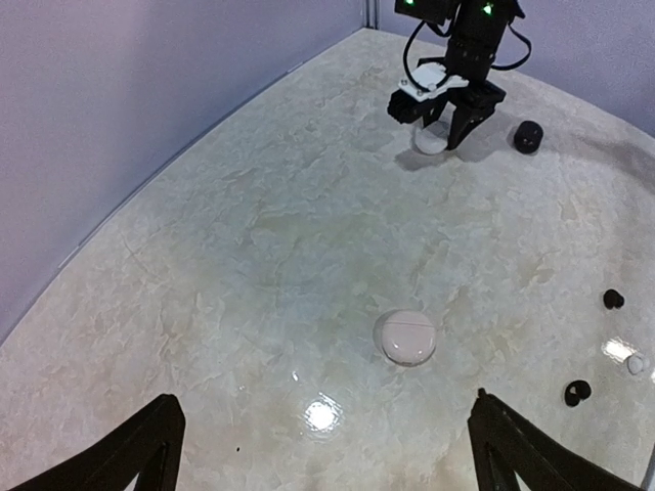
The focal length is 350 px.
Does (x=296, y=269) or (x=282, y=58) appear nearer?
(x=296, y=269)

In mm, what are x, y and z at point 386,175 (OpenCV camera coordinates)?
(76, -81, 419)

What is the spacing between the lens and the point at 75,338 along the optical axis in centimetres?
32.5

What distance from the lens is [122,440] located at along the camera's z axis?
0.064 m

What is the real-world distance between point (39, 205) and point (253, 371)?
343 mm

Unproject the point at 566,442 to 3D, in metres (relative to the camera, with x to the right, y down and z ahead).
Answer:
(0.217, 0.181, 0.224)

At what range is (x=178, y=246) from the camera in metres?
0.386

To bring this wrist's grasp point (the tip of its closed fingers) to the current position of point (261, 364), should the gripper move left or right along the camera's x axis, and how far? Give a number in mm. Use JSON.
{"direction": "left", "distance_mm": 58}

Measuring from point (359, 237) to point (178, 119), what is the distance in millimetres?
330

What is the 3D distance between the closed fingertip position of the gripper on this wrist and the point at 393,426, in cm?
20.4

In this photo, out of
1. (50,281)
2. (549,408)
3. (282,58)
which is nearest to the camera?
(549,408)

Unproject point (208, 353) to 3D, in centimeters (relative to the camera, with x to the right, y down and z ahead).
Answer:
(-11.2, 10.8, 31.0)

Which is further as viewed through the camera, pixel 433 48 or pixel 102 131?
pixel 433 48

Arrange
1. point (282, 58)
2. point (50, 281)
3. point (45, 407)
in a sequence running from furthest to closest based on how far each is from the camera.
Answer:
point (282, 58), point (50, 281), point (45, 407)

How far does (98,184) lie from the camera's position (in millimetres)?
406

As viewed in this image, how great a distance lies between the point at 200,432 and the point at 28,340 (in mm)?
282

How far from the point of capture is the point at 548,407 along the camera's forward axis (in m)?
0.246

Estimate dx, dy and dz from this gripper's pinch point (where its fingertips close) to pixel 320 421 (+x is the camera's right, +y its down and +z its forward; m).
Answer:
(-0.004, 0.100, 0.174)

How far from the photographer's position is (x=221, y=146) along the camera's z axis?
48.2cm

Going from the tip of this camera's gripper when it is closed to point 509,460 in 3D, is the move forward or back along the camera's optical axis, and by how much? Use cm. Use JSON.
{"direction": "back", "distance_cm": 2.6}

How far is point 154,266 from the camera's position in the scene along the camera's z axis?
1.223 feet

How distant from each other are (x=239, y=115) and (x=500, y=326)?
475 mm

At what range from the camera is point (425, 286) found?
1.084 feet

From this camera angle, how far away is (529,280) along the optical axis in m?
0.320

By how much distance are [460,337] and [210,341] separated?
9.32 inches

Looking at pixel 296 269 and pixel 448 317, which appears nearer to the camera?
pixel 448 317

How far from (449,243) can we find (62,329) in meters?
0.463
